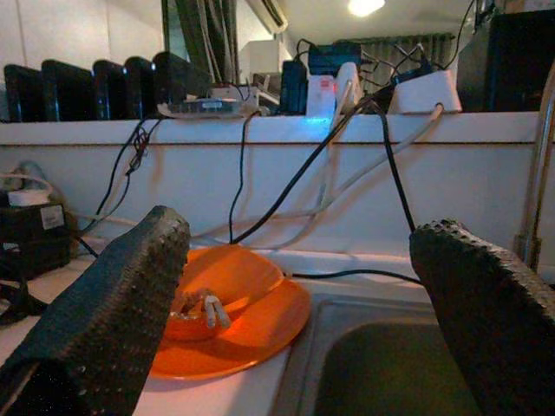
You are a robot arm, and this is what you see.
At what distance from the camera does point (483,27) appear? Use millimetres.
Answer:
537
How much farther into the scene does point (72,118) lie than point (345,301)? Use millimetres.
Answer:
187
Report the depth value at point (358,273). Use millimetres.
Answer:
502
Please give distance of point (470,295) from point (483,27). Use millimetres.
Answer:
615
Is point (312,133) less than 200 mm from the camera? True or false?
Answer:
false
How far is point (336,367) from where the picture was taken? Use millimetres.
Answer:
357
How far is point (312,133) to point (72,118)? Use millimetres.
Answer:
457
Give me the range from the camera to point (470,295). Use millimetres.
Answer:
76
